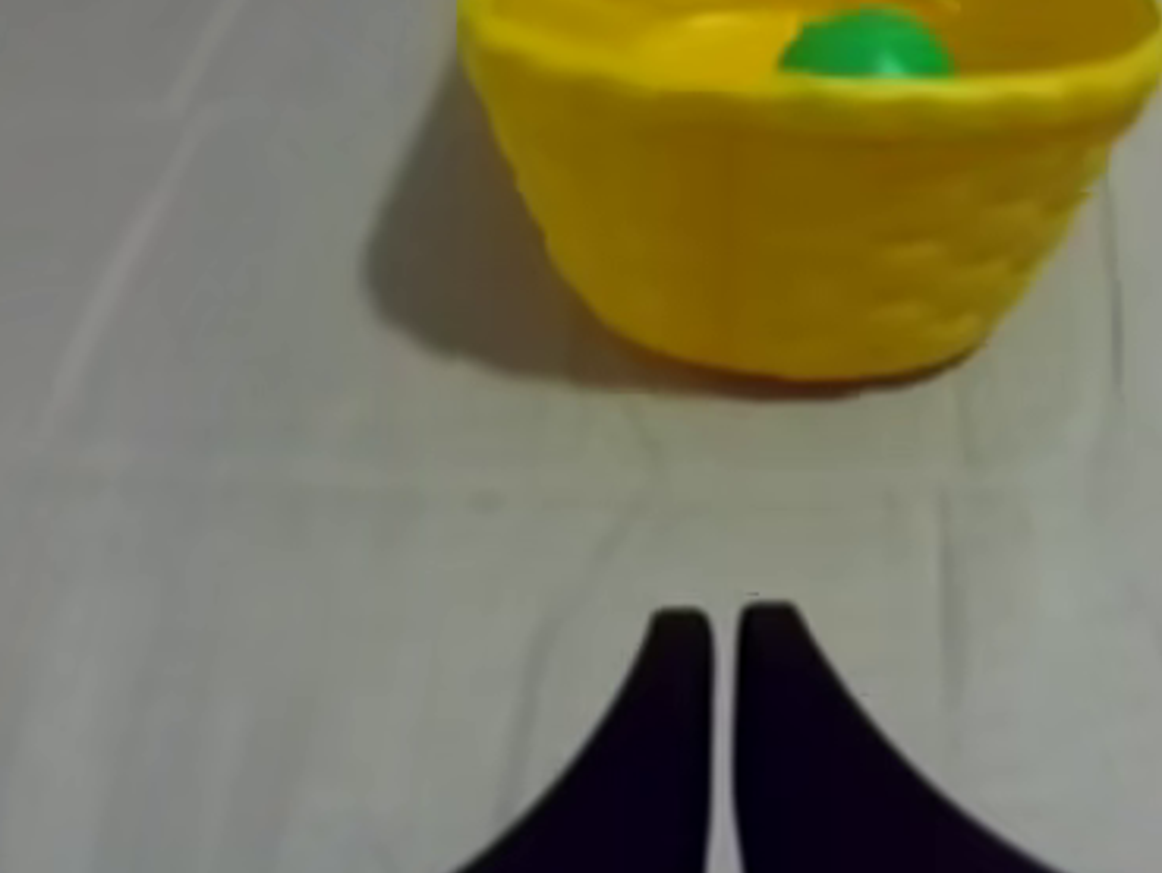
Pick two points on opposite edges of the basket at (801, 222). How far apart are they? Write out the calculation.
Actual size ≈ 17.3 cm
Edges: (477, 85), (1154, 85)
Size in the image = 1154 − 477 = 677 px
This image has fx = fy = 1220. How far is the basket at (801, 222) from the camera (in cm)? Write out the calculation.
Distance = focal length × actual size / size in the image = 1220 × 17.3 / 677 = 31.2 cm
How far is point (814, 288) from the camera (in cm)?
32.5
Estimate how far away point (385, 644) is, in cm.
30.5
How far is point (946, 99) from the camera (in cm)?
27.2
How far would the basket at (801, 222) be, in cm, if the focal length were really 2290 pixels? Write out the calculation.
Distance = focal length × actual size / size in the image = 2290 × 17.3 / 677 = 58.5 cm
